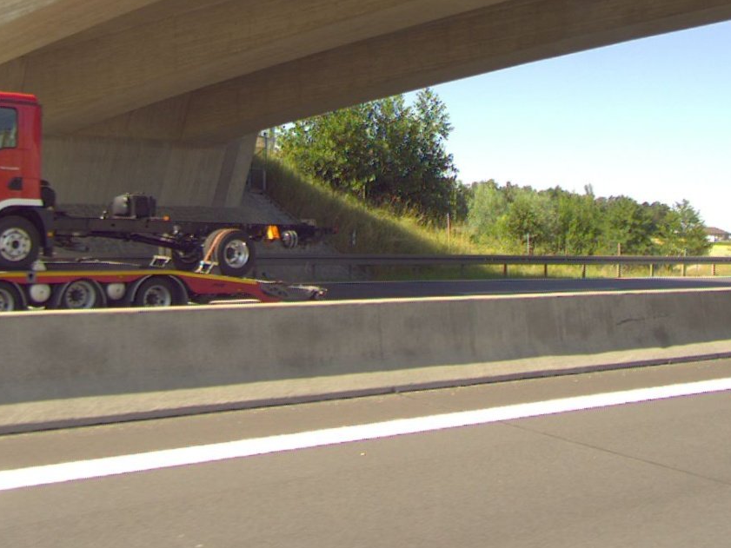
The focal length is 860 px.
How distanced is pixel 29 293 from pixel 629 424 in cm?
863

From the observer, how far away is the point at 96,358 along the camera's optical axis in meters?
6.19

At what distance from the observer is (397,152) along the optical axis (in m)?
38.4

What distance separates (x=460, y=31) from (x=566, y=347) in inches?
597

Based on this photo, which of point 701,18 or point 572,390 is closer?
point 572,390

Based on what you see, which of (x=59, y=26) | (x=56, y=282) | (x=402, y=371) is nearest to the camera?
(x=402, y=371)

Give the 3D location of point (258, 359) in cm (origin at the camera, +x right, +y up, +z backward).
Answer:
(-89, -69, -707)

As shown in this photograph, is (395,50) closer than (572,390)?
No

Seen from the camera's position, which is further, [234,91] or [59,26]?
[234,91]

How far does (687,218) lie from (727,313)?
76998mm

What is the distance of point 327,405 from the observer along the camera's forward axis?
691 cm

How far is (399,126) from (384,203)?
3334 mm

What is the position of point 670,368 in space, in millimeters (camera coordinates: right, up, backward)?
(3057, -915, -9520)

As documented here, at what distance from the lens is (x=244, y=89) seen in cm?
2668

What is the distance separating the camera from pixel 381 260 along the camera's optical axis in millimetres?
30707

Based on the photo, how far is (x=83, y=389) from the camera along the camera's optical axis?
602cm

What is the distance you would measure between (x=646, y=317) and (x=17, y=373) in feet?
24.2

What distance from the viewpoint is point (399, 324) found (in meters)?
8.11

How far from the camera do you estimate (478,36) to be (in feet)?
74.5

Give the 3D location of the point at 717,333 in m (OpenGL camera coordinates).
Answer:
(4.19, -0.67, -11.38)

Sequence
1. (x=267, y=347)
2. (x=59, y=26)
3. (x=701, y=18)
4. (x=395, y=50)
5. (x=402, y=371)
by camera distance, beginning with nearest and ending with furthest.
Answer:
(x=267, y=347), (x=402, y=371), (x=59, y=26), (x=701, y=18), (x=395, y=50)

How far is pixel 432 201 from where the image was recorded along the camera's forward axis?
130 ft

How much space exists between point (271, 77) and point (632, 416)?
20775mm
